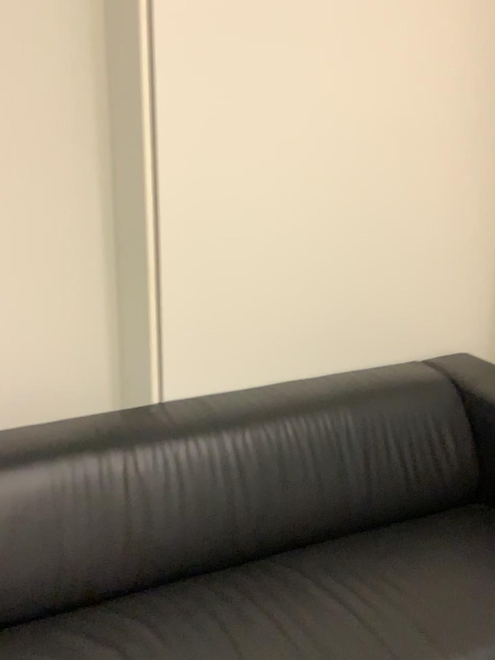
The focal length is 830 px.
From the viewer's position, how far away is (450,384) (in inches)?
88.9

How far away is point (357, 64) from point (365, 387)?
823 millimetres

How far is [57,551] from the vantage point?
1.74m

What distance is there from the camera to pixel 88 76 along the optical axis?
2013 mm

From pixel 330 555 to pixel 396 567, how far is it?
0.16 meters

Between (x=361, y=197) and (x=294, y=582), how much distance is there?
986 millimetres

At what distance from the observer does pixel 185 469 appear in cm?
186

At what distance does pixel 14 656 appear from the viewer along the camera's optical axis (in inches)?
61.5

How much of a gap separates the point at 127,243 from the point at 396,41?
862 millimetres

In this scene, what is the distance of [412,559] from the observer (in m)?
1.93

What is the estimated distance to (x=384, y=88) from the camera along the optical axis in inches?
83.0

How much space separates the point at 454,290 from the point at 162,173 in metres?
0.96

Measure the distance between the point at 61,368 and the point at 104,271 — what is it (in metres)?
0.29

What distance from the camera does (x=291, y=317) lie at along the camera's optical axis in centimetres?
218

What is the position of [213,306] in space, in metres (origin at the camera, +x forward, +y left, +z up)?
(2.08, 0.09, 0.06)

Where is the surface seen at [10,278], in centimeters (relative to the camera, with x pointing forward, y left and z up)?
(208, 59, 13)

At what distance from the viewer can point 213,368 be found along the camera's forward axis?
212 cm

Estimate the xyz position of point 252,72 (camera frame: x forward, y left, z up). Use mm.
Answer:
(1944, -11, 607)
